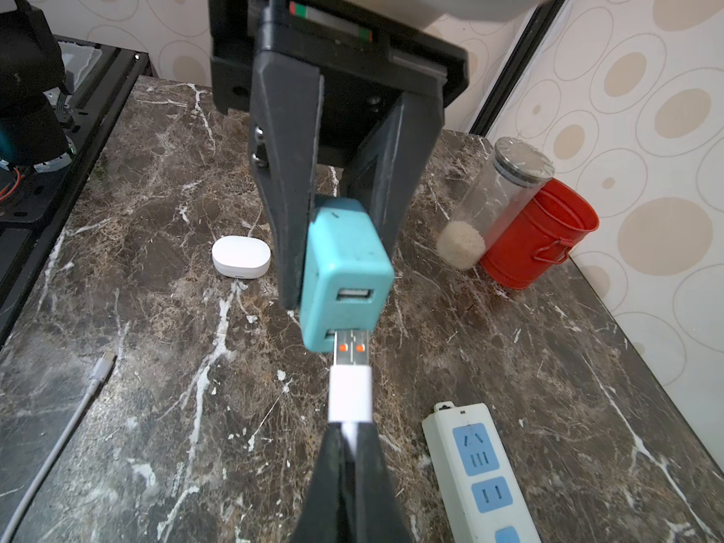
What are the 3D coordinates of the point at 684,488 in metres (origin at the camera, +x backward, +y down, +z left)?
(-0.338, 0.215, -0.342)

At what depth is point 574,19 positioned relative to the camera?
1.882 ft

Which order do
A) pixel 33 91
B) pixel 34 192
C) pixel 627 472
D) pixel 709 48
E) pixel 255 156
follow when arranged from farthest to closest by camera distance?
pixel 709 48 > pixel 627 472 > pixel 34 192 > pixel 33 91 > pixel 255 156

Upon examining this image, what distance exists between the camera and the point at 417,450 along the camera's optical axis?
280mm

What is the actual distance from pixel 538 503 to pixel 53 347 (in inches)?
17.43

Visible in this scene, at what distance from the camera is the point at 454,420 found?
27.4cm

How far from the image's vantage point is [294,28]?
9.7 centimetres

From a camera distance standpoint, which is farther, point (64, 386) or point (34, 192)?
point (34, 192)

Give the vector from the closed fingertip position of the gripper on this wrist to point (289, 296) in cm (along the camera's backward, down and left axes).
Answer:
(-1.9, -4.1, 2.4)

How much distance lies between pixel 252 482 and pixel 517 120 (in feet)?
2.57

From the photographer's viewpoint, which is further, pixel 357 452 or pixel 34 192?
pixel 34 192

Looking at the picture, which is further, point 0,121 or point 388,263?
point 0,121

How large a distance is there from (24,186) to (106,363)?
21.9 centimetres

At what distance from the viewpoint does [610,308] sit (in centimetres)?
51.1

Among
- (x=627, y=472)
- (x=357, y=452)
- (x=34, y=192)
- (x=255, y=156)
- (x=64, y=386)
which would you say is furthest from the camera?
(x=627, y=472)

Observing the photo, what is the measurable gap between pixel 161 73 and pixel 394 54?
0.65 metres

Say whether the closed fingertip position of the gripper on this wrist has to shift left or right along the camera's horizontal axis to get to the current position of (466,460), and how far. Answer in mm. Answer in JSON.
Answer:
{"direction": "right", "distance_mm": 90}

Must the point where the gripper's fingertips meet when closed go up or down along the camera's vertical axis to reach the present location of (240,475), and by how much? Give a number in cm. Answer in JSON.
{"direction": "down", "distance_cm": 9.7}

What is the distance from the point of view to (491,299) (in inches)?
16.51

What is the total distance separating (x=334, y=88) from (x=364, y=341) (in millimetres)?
87

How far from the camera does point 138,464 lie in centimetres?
21.7

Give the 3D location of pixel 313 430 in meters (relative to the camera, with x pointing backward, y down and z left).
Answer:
(-0.264, 0.129, 0.043)

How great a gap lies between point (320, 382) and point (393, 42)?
25.5 cm

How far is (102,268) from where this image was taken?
0.29m

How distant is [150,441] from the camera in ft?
0.74

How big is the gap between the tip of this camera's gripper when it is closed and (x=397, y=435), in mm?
210

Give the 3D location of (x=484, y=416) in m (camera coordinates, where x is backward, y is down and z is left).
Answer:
(-0.284, 0.124, -0.112)
